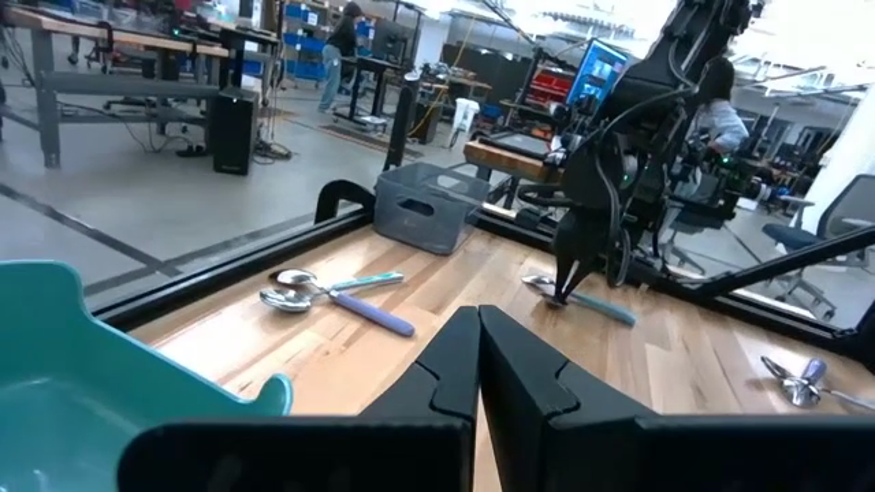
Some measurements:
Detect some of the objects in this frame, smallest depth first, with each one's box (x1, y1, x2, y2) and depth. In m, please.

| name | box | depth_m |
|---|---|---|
| teal plastic bin | [0, 261, 293, 492] | 0.273 |
| teal handled spoon | [269, 269, 405, 291] | 0.460 |
| wooden workbench | [131, 228, 875, 414] | 0.519 |
| gray plastic bin | [375, 163, 489, 256] | 0.630 |
| wooden workbench | [463, 141, 562, 183] | 1.825 |
| wooden workbench | [5, 7, 228, 57] | 2.553 |
| office chair | [762, 175, 875, 321] | 3.363 |
| black computer tower | [209, 87, 258, 175] | 3.451 |
| white stool | [447, 98, 480, 149] | 4.302 |
| black computer tower | [410, 101, 443, 145] | 4.546 |
| computer monitor | [372, 19, 412, 63] | 4.716 |

